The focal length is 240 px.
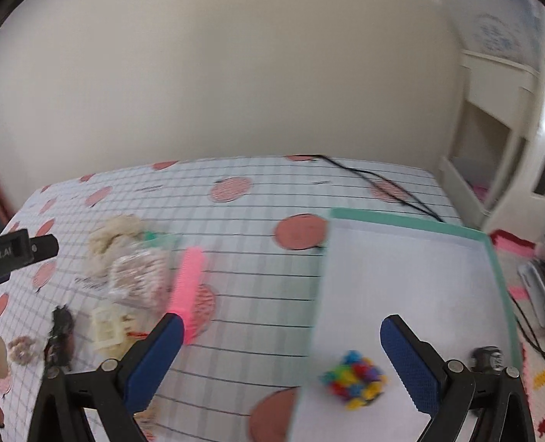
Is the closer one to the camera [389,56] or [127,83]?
[389,56]

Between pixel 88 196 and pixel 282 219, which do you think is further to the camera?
pixel 88 196

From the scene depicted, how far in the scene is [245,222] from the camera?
312 mm

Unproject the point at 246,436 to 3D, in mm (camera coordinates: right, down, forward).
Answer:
(-22, 167, 127)

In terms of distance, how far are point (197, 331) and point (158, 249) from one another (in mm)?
95

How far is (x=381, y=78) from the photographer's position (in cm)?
37.8

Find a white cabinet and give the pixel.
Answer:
(500, 128)

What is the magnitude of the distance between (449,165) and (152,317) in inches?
23.51

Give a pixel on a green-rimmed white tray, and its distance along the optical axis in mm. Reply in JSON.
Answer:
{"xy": [411, 221], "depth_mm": 256}

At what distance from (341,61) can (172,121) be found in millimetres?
395

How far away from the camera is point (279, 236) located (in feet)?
0.949

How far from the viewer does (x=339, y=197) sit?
1.118ft

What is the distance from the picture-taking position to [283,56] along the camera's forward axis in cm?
38.5

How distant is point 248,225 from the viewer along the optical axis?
1.010ft

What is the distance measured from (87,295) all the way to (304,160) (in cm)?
41.6

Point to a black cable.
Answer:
(408, 201)

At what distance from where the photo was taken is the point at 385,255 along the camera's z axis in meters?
0.249

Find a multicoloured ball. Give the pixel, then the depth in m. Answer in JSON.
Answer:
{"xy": [355, 375], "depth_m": 0.133}

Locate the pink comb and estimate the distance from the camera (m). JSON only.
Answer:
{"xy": [189, 280], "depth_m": 0.220}

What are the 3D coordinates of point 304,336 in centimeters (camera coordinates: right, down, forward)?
(2.8, 10.3, 19.4)

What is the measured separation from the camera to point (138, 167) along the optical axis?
0.484 m

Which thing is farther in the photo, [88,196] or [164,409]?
[88,196]
